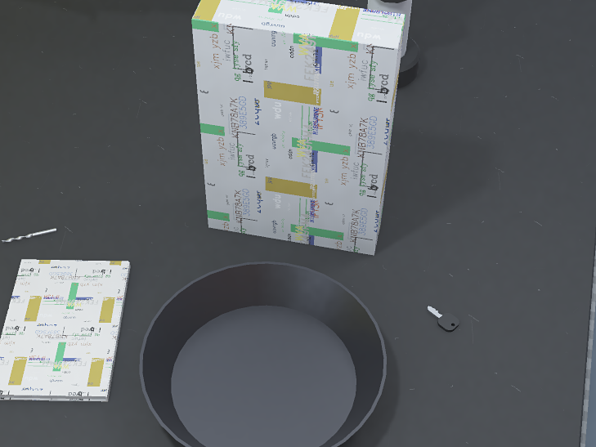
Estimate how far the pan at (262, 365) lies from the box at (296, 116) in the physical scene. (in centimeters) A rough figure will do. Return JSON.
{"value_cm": 25}

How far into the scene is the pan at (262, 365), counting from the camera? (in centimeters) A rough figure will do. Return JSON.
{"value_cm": 97}

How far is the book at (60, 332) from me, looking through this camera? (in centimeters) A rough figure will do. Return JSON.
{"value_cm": 99}

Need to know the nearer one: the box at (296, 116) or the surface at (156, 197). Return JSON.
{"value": "box at (296, 116)"}

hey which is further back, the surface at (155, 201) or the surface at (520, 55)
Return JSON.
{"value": "surface at (520, 55)"}

